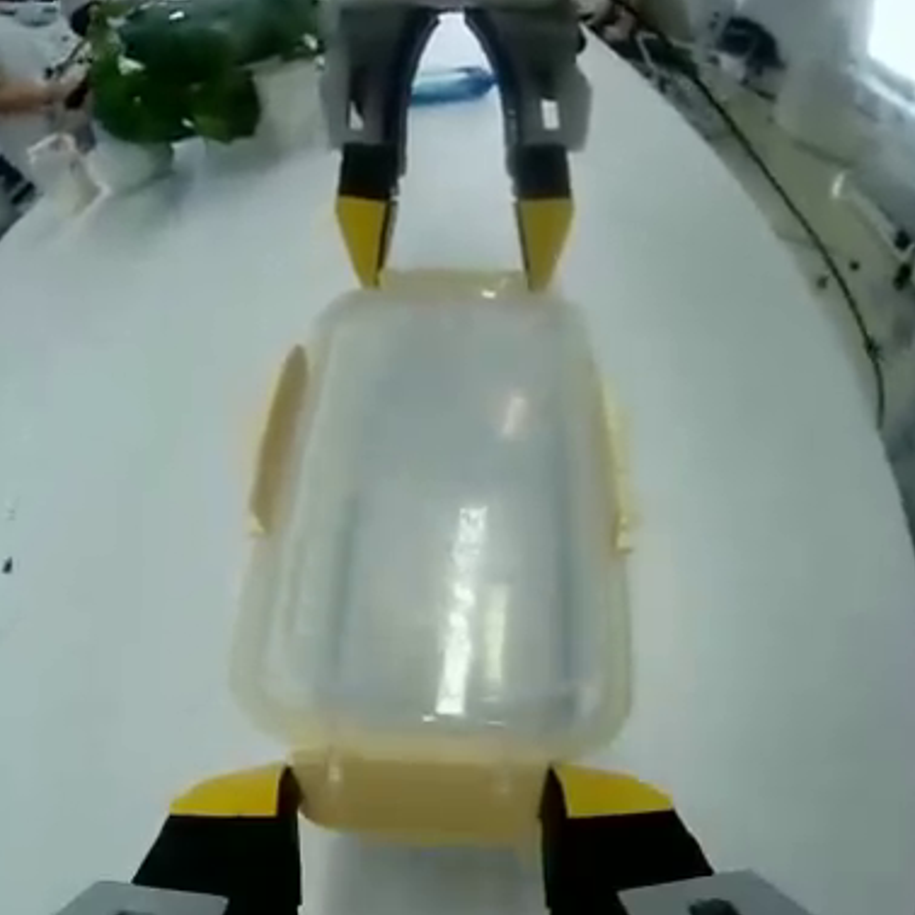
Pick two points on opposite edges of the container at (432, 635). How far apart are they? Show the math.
Actual size ≈ 16.1 cm
Edge pixels: (252, 554), (620, 554)
Size in the image = 620 − 252 = 368 px
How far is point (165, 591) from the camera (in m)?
0.25
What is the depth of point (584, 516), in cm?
20.9
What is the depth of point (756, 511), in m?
0.23
